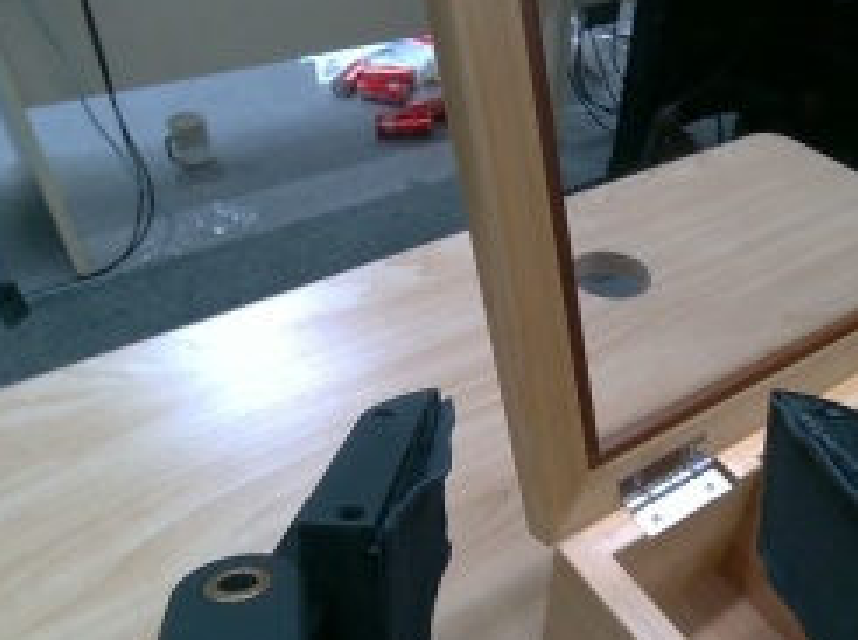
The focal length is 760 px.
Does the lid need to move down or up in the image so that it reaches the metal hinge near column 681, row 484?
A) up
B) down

B)

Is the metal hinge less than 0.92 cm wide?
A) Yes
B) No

B)

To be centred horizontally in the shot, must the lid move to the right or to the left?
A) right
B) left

B)

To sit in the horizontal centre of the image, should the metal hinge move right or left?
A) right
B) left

B)

